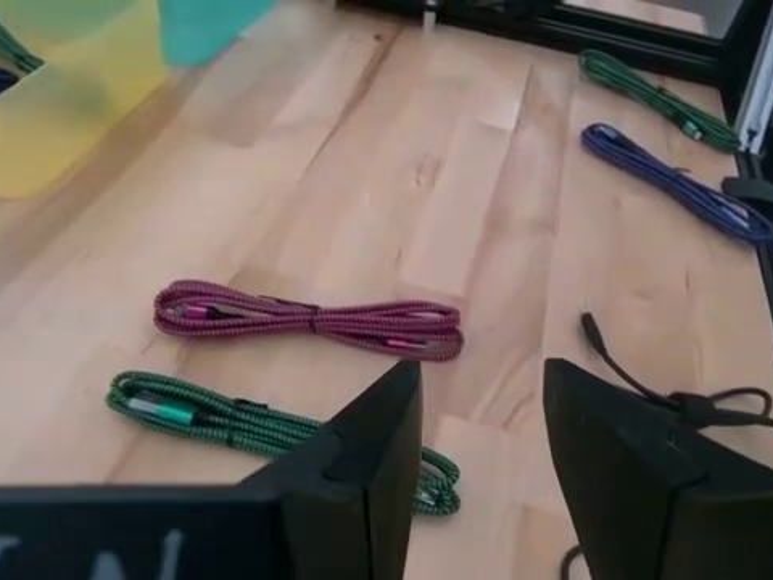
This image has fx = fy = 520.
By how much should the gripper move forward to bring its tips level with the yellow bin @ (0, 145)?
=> Estimated 8.2 inches.
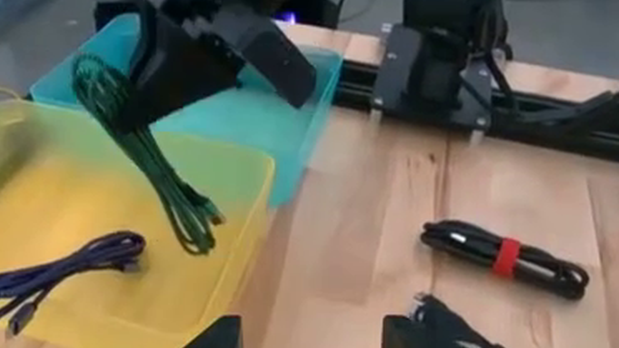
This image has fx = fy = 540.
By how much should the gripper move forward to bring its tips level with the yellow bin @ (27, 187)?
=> Estimated 14.9 inches.
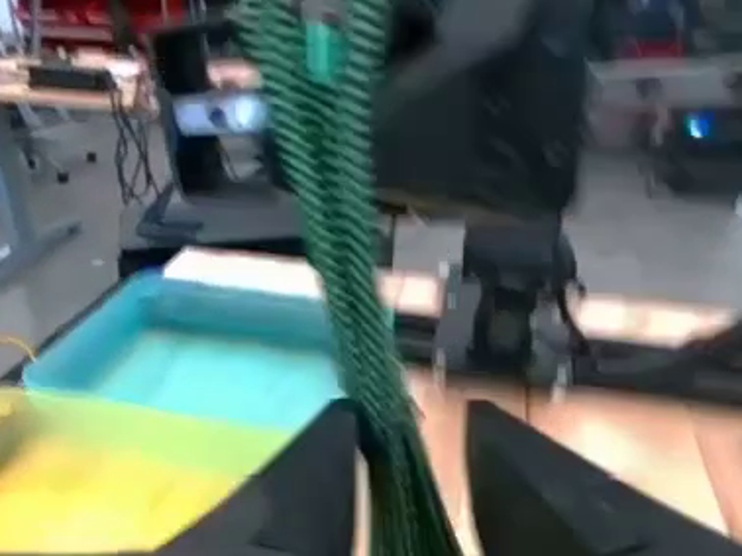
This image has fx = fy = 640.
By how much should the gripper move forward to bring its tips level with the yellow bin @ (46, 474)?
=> Estimated 12.0 inches.
